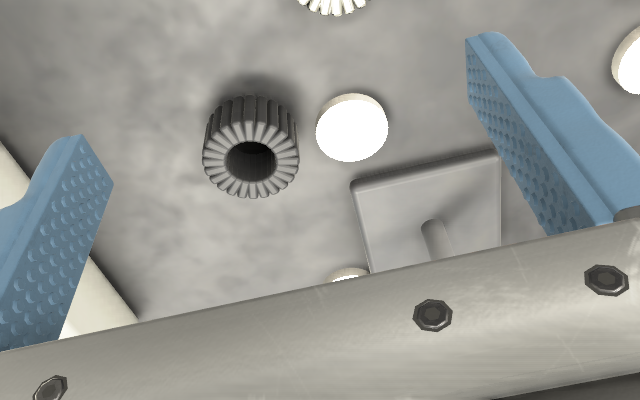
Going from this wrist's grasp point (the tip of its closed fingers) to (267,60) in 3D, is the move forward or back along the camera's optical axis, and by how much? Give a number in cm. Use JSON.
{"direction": "forward", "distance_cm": 13.7}

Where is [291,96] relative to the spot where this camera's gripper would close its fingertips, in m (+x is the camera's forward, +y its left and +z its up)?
(0.152, 0.004, 0.036)

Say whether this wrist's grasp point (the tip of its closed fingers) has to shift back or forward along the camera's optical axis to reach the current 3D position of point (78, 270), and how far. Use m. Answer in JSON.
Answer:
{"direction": "back", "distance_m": 0.019}

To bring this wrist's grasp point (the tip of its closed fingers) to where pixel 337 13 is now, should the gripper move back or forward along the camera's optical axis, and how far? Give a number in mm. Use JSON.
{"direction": "forward", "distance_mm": 106}

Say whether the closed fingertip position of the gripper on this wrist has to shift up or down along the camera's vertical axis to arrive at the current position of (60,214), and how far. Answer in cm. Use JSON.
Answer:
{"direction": "down", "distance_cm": 2.8}

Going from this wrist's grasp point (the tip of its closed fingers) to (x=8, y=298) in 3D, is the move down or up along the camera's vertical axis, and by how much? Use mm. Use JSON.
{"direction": "down", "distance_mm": 45}

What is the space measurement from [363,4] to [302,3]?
3.0 cm

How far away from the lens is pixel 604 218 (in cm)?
8.5

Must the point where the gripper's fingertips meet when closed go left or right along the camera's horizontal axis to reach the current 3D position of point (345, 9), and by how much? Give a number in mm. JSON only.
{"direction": "right", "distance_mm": 25}

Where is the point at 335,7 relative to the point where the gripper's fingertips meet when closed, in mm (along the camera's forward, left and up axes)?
(104, -20, 71)

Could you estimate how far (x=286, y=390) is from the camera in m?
0.060

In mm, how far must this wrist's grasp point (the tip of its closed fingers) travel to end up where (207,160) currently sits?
150

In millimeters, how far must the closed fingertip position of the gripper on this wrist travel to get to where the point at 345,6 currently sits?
129

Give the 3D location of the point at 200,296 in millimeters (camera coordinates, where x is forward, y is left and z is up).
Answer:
(414, 96, -77)

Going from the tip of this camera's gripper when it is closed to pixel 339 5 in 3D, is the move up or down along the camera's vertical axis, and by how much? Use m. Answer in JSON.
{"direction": "up", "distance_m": 0.071}

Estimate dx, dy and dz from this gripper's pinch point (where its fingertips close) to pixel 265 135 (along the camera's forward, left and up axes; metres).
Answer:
(0.133, 0.017, 0.011)

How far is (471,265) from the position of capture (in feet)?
0.221

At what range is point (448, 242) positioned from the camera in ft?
1.131
